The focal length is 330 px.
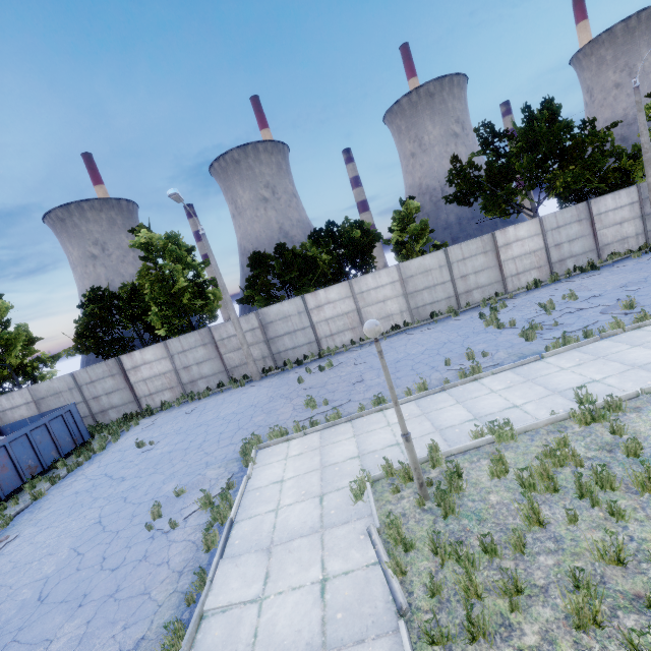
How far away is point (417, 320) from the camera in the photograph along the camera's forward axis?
18.9 meters

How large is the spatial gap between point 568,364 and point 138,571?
1147 centimetres

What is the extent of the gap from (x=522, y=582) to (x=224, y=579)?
182 inches

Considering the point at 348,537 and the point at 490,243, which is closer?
the point at 348,537

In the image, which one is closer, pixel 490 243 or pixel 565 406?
pixel 565 406

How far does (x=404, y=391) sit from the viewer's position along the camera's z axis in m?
10.3

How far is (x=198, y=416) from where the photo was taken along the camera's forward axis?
15516 millimetres

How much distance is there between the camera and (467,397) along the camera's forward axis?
9086 millimetres

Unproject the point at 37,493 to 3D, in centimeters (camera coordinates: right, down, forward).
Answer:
(-1055, 616, 1191)

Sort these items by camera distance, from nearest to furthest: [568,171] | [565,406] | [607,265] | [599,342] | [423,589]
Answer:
[423,589] < [565,406] < [599,342] < [607,265] < [568,171]

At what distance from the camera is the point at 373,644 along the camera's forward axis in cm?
399

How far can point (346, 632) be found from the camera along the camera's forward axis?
4223 mm

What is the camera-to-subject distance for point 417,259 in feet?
62.0

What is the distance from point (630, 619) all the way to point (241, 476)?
780cm

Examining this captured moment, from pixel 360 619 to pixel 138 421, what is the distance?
58.4ft

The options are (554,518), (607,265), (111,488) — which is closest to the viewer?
(554,518)

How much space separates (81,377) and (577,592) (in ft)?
77.0

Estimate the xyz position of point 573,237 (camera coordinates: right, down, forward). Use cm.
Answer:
(1453, -516, 1909)

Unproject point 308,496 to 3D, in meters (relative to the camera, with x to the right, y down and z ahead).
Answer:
(-0.37, 3.75, 7.11)

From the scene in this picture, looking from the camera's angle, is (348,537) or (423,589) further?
(348,537)

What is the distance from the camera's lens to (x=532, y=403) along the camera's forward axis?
307 inches

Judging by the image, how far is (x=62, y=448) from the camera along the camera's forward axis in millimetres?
15602

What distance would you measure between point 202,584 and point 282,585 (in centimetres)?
150
